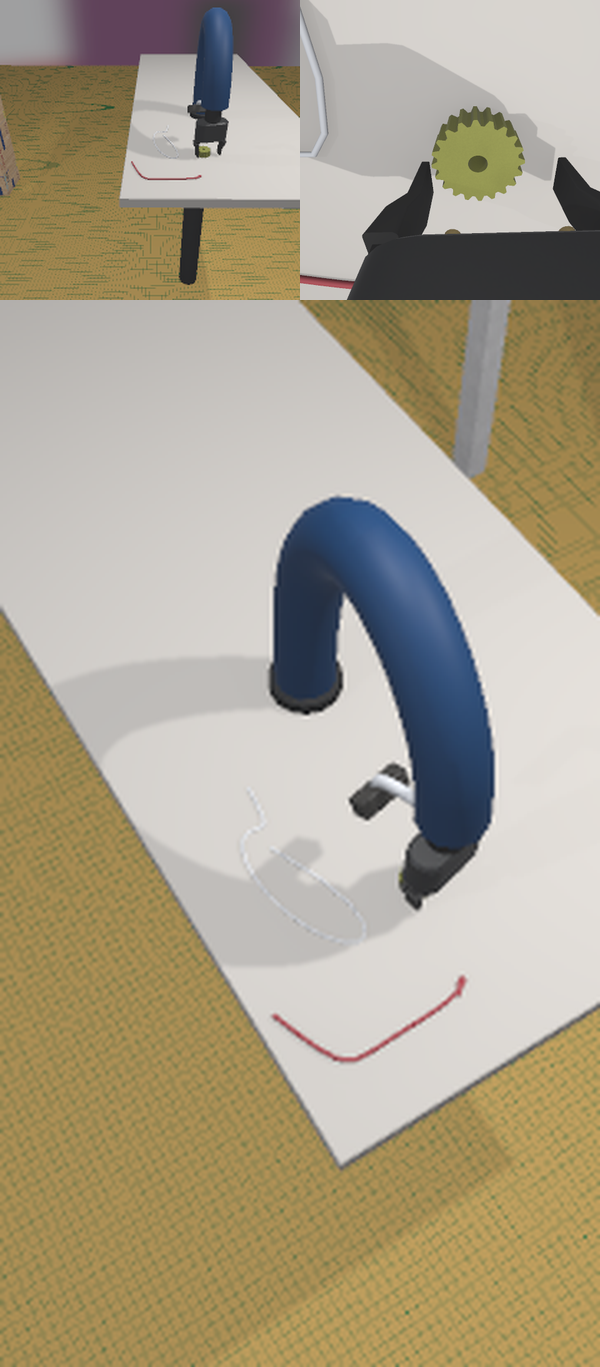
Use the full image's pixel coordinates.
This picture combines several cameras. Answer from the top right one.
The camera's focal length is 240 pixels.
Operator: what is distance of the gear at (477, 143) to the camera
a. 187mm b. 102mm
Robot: b. 102mm
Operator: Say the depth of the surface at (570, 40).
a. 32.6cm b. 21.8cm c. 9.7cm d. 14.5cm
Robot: c. 9.7cm
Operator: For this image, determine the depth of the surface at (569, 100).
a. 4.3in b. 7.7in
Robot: a. 4.3in
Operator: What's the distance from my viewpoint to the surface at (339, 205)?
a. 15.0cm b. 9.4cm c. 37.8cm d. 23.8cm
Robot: a. 15.0cm
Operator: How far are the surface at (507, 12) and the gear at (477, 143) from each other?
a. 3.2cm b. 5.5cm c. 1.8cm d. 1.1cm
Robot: b. 5.5cm
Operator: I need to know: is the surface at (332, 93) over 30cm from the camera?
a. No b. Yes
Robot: a. No
